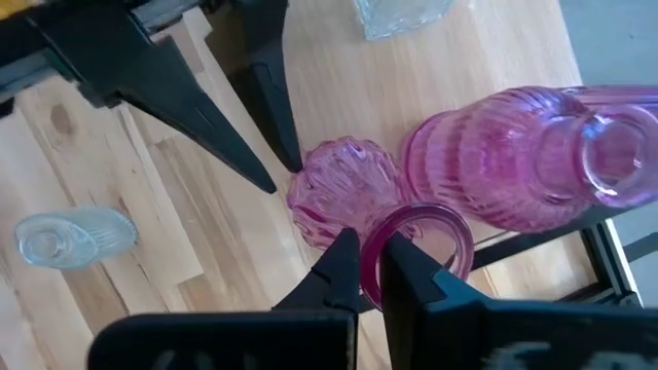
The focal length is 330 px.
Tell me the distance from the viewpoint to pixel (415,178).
Around 19.0 cm.
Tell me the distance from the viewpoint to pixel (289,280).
Around 36.1 cm.
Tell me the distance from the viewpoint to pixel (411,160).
Around 19.7 cm.
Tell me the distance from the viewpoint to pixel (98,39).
Around 9.6 cm.
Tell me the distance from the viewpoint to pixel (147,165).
Around 34.5 cm.
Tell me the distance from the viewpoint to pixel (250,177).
Around 13.9 cm.
